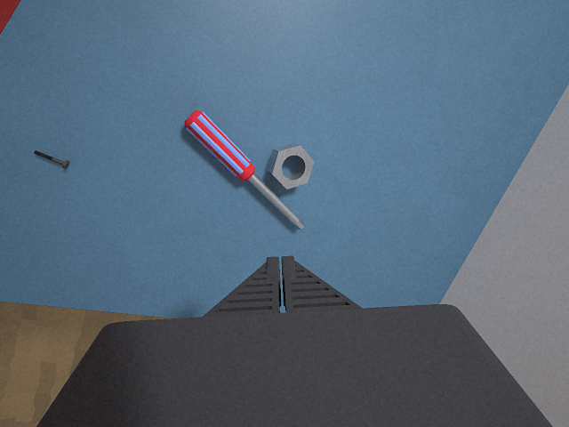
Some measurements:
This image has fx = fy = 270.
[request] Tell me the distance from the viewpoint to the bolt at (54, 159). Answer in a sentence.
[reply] I'd say 21.5 centimeters.
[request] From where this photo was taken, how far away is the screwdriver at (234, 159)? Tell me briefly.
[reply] Depth: 24.4 centimeters.
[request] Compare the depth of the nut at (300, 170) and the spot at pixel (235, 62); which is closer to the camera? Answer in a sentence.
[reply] I'd say the spot at pixel (235, 62).
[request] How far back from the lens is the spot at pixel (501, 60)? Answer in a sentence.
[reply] The camera is 32.0 centimeters from the spot at pixel (501, 60).
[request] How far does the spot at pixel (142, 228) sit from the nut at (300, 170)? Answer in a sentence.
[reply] My estimate is 16.4 centimeters.
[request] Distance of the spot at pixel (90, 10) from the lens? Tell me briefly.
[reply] Looks like 19.6 centimeters.
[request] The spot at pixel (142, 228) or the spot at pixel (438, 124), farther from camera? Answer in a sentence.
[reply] That's the spot at pixel (438, 124).
